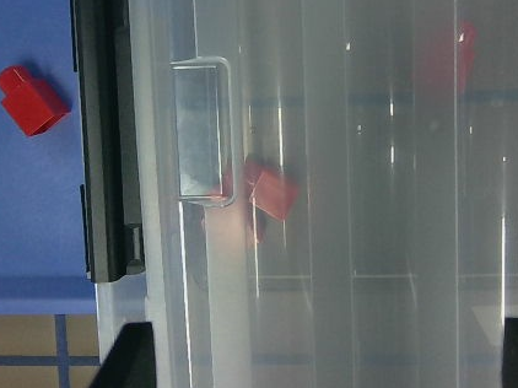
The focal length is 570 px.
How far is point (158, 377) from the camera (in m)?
0.327
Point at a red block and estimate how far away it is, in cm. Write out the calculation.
Position in the image: (36, 107)
Opposite edges: (5, 70), (51, 126)
Apparent span = √((51 − 5)² + (126 − 70)²) = 72 px
True span ≈ 5.7 cm
Depth = focal length × true span / apparent span = 570 × 5.7 / 72 = 45.1 cm
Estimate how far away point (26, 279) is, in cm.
50.2
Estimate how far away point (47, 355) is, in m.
0.514
